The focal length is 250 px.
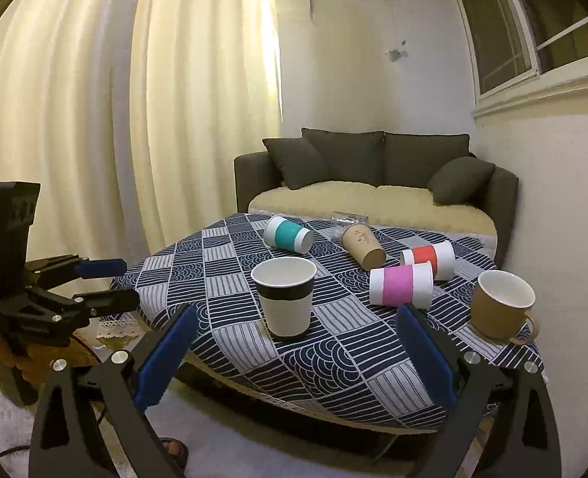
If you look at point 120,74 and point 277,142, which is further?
point 277,142

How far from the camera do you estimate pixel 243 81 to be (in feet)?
4.50

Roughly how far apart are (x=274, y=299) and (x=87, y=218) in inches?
35.19

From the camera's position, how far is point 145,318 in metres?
0.40

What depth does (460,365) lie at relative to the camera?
63 millimetres

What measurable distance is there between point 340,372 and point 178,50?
139.2 centimetres

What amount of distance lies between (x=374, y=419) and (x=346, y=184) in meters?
1.25

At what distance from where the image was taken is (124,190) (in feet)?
2.49

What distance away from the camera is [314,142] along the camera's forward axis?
1453 mm

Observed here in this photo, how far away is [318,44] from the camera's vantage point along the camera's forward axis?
1360 mm

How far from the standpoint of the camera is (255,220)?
0.77 metres

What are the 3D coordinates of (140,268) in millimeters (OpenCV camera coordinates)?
(-355, 68, 488)

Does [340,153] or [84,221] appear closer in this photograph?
[84,221]

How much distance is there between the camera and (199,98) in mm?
1088

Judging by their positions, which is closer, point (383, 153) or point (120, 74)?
point (120, 74)

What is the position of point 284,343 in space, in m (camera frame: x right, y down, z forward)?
(-0.012, 0.132, 0.293)

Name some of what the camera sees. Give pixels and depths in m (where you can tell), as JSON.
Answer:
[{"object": "brown mug", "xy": [500, 305], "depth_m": 0.215}, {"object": "black band", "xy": [284, 296]}]

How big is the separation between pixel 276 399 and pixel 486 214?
1.07m
